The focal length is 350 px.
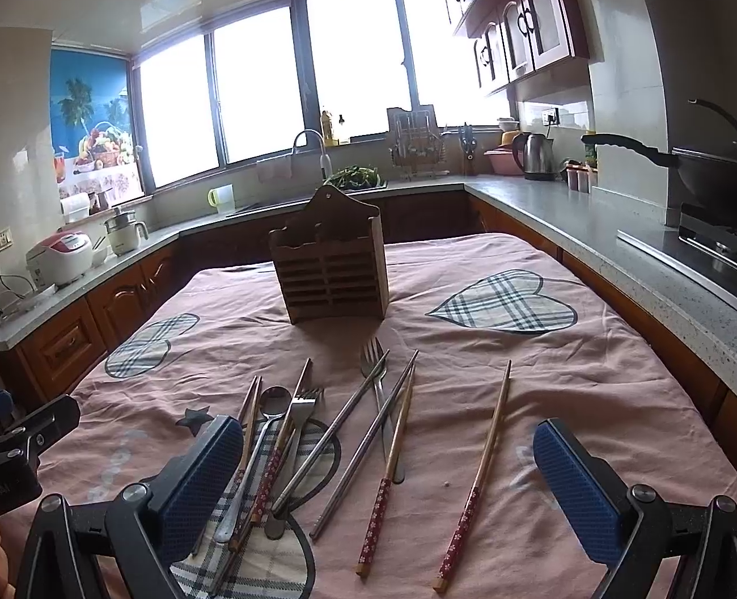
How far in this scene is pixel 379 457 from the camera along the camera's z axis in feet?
0.84

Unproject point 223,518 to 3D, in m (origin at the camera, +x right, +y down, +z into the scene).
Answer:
(-0.113, 0.163, 0.211)

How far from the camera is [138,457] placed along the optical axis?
27.4 centimetres

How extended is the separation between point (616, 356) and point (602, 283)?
0.626ft

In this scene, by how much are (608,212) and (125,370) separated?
1.05 metres

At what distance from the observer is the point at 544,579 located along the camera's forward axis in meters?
0.13

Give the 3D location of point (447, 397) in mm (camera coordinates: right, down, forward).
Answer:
(70, 87, 298)

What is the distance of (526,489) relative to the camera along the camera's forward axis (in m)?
0.19

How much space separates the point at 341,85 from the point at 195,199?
1.21m

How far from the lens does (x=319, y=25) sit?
1.77m

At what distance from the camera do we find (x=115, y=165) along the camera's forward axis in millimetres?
1810

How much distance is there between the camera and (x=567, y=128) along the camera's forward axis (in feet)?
4.30

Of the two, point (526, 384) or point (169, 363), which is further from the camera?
point (169, 363)

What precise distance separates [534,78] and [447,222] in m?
0.78

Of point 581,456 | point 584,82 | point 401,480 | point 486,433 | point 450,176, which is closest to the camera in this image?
point 581,456

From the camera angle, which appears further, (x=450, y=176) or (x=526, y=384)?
(x=450, y=176)

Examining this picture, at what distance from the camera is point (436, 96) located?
6.322 ft

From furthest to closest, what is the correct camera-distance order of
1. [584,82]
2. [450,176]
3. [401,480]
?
[450,176] > [584,82] > [401,480]

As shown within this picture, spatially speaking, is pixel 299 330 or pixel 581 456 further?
pixel 299 330

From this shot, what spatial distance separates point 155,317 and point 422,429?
0.59 metres

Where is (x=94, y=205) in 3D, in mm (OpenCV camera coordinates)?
(-1613, -573, 1534)

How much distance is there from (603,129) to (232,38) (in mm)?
2351

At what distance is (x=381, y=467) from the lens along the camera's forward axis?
0.25m
